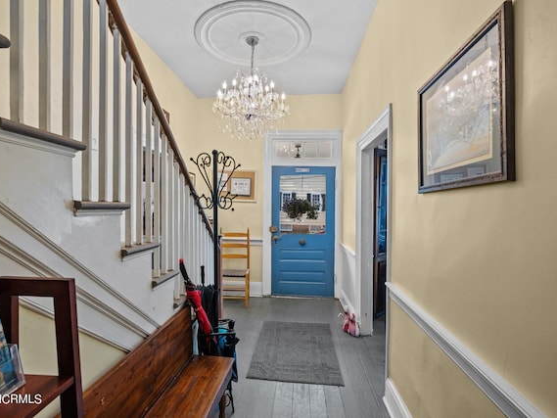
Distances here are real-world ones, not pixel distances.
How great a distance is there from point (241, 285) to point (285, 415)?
272cm

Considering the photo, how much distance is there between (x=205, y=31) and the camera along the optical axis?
307 centimetres

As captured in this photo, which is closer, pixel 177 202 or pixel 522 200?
pixel 522 200

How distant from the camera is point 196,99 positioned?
491 cm

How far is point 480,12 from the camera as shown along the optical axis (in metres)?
1.23

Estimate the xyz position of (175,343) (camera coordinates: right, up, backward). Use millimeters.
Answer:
(-597, -777, -1890)

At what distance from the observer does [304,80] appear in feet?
14.1

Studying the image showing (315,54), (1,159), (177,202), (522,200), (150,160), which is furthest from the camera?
(315,54)

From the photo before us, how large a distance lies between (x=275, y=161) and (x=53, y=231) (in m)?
4.01

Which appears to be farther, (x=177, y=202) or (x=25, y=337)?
(x=177, y=202)

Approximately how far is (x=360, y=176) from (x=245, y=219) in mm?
2020

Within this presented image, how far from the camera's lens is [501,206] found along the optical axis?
3.60 ft

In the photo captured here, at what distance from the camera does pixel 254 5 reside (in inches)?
105

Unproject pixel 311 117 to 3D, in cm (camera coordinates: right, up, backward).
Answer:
(48, 133, -485)

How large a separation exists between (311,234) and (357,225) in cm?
135

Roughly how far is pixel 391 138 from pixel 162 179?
5.16 feet

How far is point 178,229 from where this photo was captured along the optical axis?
1988 mm

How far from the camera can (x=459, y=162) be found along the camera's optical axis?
1349mm

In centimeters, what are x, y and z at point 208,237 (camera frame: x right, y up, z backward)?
(-55, -22, -259)

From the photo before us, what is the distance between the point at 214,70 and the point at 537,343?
3.98 metres

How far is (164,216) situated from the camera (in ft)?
5.92

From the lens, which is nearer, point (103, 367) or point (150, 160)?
point (103, 367)

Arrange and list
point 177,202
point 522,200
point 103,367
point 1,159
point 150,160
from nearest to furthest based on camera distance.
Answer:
point 1,159, point 522,200, point 103,367, point 150,160, point 177,202
